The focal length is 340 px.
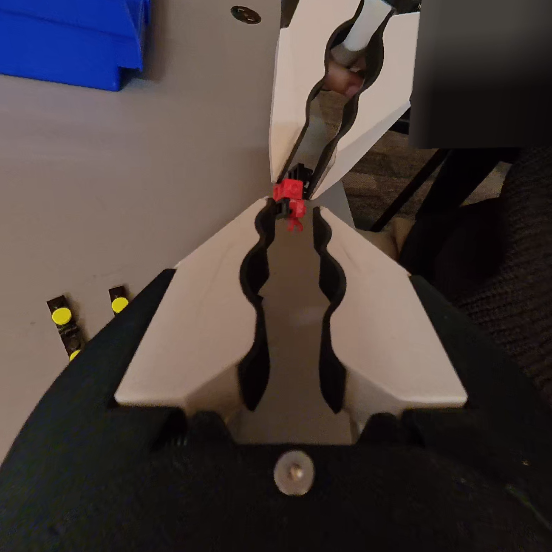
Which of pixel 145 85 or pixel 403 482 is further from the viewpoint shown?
pixel 145 85

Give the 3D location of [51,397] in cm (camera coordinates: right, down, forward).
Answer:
(-4.1, 2.2, 7.0)

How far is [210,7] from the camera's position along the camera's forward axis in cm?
35.3

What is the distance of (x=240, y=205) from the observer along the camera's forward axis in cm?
24.9

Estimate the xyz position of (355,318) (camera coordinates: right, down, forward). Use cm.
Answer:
(1.9, 1.0, 8.1)

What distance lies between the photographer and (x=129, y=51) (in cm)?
23.2

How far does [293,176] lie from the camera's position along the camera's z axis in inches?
5.92

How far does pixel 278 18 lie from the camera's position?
0.38 metres

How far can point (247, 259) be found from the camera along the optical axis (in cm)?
10.1

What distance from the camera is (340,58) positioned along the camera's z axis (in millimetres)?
186

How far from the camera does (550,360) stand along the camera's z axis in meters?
0.17

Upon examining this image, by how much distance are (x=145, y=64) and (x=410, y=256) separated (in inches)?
11.46

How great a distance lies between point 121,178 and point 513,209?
0.830ft

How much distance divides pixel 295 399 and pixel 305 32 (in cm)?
18.4

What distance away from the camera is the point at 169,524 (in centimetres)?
5.0

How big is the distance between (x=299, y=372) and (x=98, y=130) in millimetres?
217

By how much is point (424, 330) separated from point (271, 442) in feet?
0.45

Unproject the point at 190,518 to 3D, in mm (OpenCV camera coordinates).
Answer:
(-11, 32, 50)

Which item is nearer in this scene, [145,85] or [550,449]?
[550,449]

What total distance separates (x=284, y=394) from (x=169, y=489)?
6.02 inches
